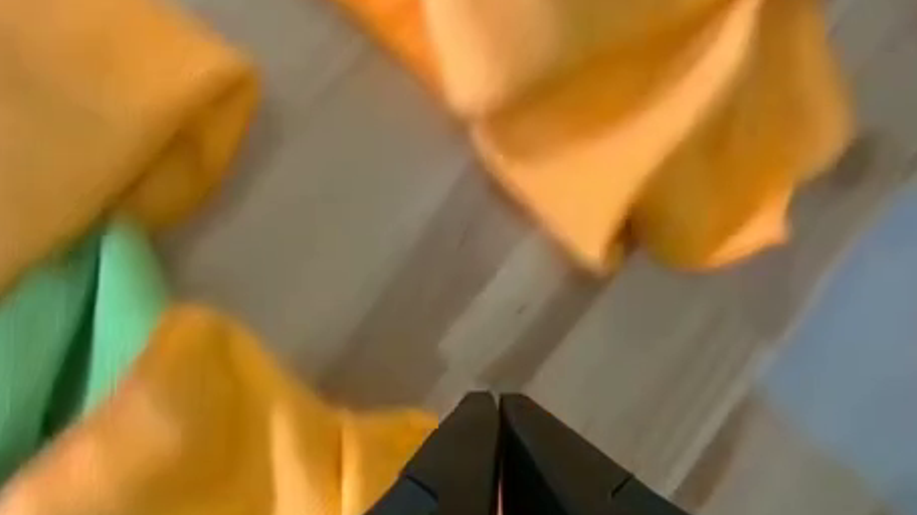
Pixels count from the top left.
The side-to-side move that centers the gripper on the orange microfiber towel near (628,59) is 7 cm right.
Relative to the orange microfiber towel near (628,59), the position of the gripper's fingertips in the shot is lower.
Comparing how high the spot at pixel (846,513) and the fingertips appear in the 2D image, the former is lower.
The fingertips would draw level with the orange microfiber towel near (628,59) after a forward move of 22 cm.
